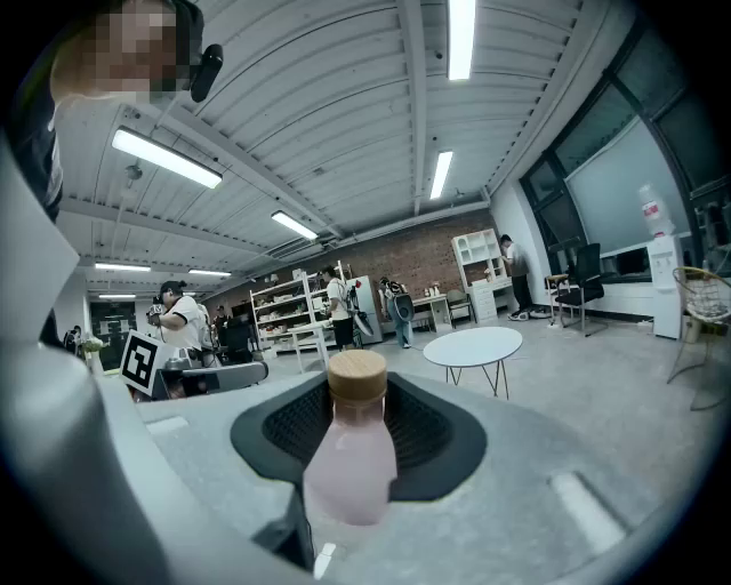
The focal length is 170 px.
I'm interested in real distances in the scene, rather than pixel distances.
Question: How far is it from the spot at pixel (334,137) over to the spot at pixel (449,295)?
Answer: 3.65 meters

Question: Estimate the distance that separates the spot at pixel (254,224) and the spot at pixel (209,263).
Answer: 2.42 meters

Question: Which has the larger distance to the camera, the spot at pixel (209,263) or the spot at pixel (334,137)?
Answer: the spot at pixel (209,263)

